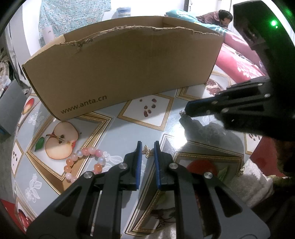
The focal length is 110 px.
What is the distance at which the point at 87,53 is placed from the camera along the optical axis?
0.293 ft

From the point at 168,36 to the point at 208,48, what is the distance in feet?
0.265

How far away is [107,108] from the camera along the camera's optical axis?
6.44 inches

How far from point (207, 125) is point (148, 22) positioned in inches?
12.19

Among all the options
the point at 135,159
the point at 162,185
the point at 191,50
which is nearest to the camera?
the point at 162,185

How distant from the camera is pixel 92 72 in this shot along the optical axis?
11.0cm

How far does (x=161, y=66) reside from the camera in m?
0.141

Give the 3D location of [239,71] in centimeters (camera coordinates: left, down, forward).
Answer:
(-27.3, -13.7, 23.8)

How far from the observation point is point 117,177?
0.216 feet

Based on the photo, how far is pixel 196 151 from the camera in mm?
127

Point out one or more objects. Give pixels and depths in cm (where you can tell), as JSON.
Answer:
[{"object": "small gold butterfly charm", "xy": [148, 151], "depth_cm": 12.7}, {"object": "small silver charm", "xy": [182, 112], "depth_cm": 16.3}, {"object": "person", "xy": [221, 16]}]

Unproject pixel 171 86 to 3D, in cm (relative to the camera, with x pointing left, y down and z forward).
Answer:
(-3.9, -5.2, 18.3)

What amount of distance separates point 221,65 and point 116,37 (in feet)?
1.079

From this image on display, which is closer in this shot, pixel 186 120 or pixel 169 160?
pixel 169 160

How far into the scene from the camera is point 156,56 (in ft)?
0.415

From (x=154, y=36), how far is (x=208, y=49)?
0.331 feet

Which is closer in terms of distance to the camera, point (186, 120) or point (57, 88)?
point (57, 88)

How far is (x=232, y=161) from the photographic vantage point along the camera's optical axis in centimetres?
11.5
